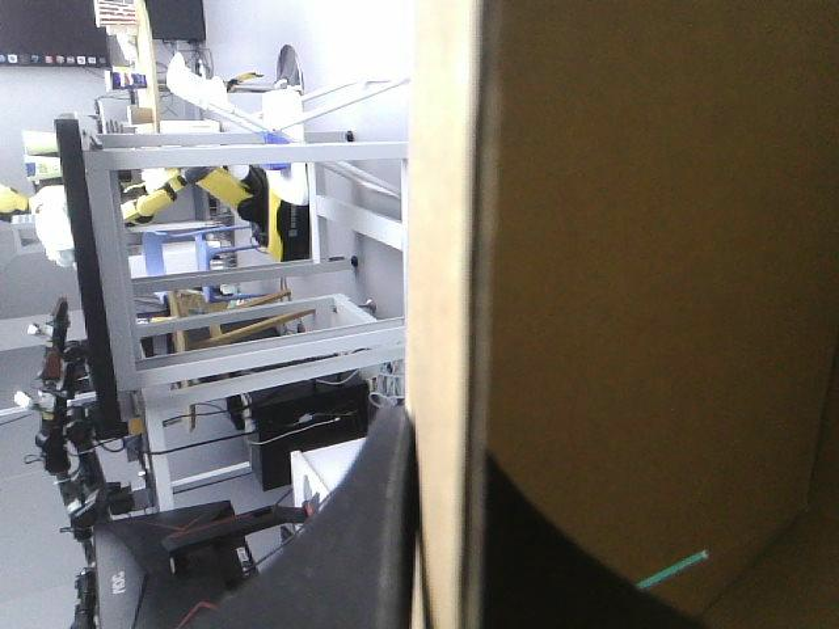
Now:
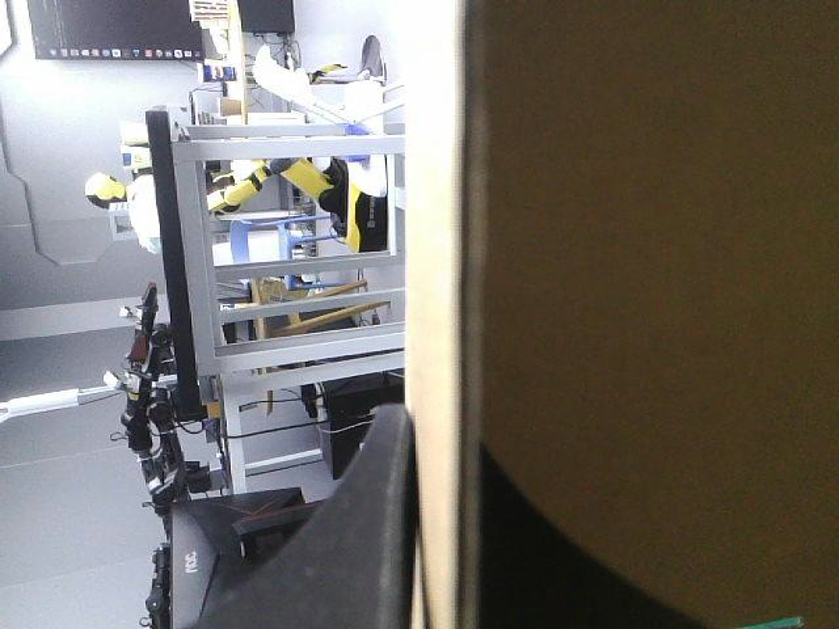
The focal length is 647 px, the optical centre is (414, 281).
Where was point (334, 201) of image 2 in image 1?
[254, 210]
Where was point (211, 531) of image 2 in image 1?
[138, 550]
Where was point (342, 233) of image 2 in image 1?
[263, 243]
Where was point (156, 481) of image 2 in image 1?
[76, 503]
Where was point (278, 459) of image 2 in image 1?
[205, 474]
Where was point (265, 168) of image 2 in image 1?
[180, 177]
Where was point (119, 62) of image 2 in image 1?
[17, 68]
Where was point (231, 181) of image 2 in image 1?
[143, 191]
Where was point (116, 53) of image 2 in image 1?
[12, 58]
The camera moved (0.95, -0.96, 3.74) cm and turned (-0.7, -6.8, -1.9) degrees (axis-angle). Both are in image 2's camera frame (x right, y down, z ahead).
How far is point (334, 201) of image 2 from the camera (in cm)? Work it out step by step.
Match in image 1: (254, 210)
Lens distortion: small
Without the rotation = (254, 210) rotated by (0.7, 6.8, 1.9) degrees = (336, 200)
Parallax in x = 336 - 334 = 2 px, too small to triangulate
Depth: about 369.6 cm
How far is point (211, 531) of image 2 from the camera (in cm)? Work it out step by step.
Match in image 1: (138, 550)
Lens distortion: small
Without the rotation = (138, 550) rotated by (0.7, 6.8, 1.9) degrees = (218, 522)
Parallax in y = 522 - 531 = -9 px, too small to triangulate
Depth: about 171.9 cm
